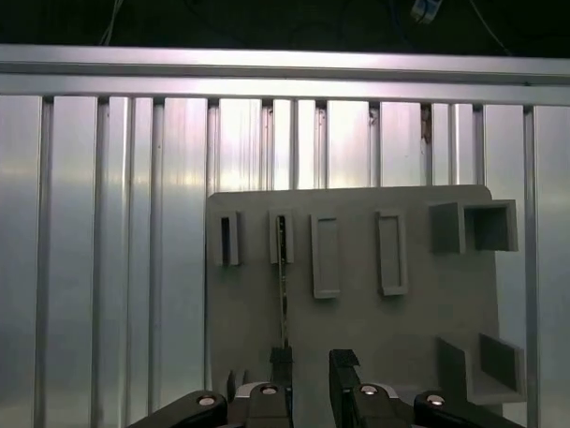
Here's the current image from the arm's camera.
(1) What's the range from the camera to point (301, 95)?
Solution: Looks like 27.5 cm.
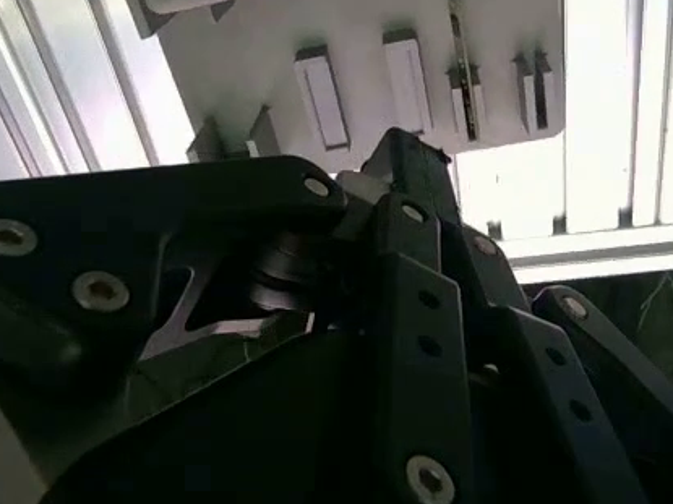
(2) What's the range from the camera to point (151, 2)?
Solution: Looks like 19.1 cm.
